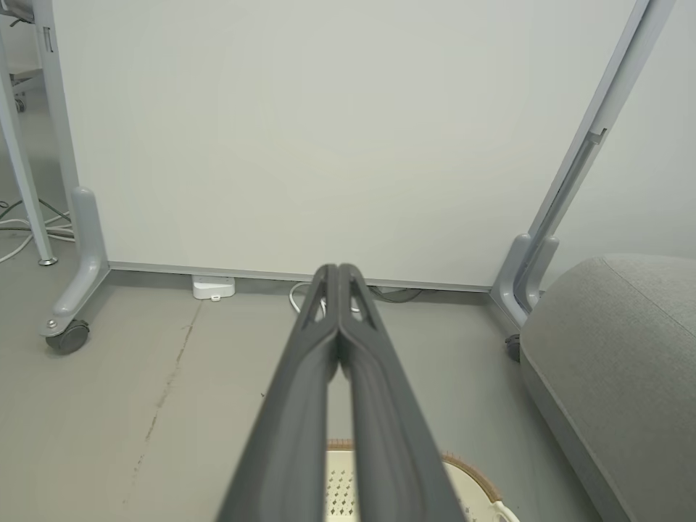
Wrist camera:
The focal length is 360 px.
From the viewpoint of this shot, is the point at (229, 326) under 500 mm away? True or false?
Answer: False.
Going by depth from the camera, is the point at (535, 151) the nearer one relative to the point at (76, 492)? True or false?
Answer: False.
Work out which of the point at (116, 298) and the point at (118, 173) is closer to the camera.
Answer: point at (118, 173)
